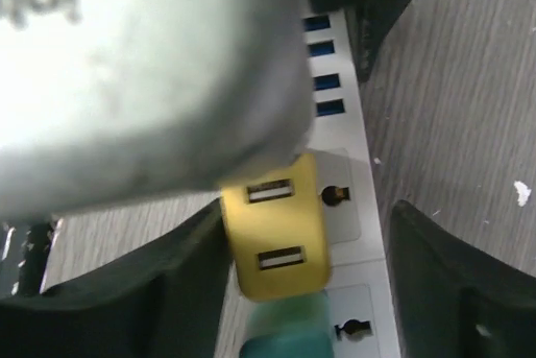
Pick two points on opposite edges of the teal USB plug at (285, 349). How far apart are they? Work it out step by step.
Real size ~ 2.5 cm
Endpoints: (240, 356), (330, 343)
Size in pixels = sqrt((330 - 240)**2 + (356 - 343)**2) = 91 px
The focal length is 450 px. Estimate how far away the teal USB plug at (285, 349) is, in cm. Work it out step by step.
Distance = focal length * real size / size in pixels = 450 * 2.5 / 91 = 12.4 cm
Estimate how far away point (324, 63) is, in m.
0.164
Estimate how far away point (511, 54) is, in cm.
19.1
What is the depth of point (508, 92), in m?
0.191
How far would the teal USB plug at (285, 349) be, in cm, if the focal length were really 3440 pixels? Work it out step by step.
Distance = focal length * real size / size in pixels = 3440 * 2.5 / 91 = 94.5 cm
